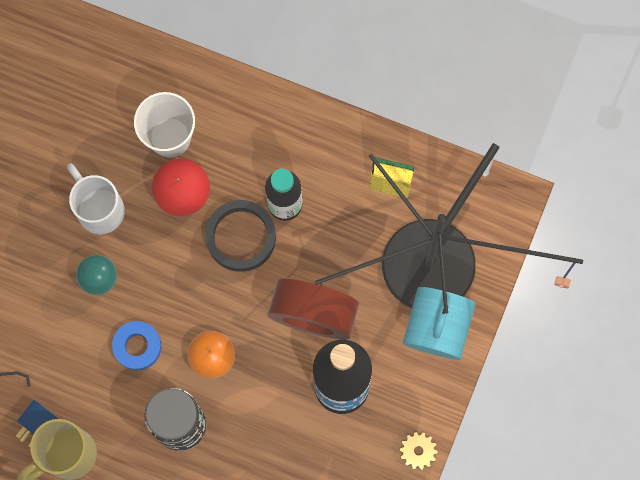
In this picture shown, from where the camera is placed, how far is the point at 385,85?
11.083ft

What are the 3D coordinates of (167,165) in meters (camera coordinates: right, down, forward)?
(-0.212, -0.103, 2.352)

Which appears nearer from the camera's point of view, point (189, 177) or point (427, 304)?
point (427, 304)

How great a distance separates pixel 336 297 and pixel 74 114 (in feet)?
1.655

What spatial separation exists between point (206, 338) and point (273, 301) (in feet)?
0.417

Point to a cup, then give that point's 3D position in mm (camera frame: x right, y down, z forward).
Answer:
[165, 123], at (-221, -167, 2427)

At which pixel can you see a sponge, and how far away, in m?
(395, 174), 2.267 m

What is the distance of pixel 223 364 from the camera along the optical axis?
2.306m

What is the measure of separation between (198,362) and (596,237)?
124.1cm

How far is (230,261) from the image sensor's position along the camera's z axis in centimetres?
236.3

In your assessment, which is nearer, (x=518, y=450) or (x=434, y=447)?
(x=434, y=447)

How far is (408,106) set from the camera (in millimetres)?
3369

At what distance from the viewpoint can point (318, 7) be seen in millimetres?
3414

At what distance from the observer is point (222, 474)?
2326 millimetres

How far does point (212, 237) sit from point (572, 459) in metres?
1.139

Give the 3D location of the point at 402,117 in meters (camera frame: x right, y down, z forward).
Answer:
(0.164, -0.243, 3.364)

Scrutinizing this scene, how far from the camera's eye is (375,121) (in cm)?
242.9

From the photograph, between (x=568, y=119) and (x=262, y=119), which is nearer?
(x=262, y=119)

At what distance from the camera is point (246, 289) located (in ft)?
7.806
